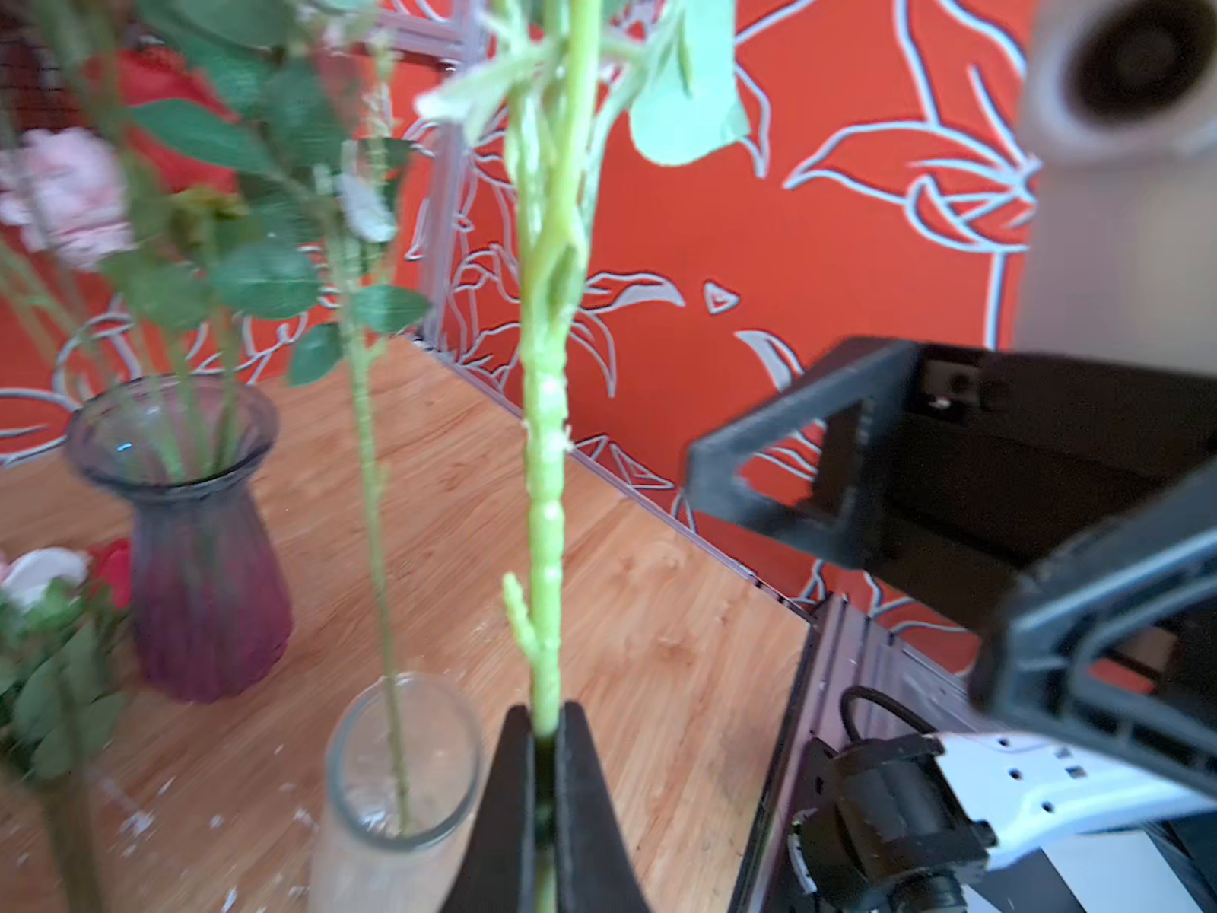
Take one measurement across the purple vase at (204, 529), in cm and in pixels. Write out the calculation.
Physical span ≈ 22.8 cm
Opposite edges: (152, 378), (256, 681)
Span in pixels = sqrt((256 - 152)^2 + (681 - 378)^2) = 320 px
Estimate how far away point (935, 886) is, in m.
0.31
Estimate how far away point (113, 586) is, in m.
0.40
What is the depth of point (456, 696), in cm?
24.3
